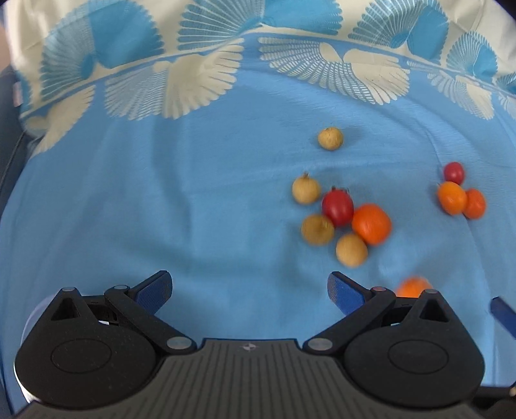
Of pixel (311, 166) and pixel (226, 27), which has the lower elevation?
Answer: Pixel (311, 166)
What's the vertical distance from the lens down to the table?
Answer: 20.0cm
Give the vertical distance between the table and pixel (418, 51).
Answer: 2.9cm
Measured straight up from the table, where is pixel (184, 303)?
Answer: 0.0cm
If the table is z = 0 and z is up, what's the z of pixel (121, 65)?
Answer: 2.5cm
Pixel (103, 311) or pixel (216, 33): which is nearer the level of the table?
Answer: Pixel (216, 33)
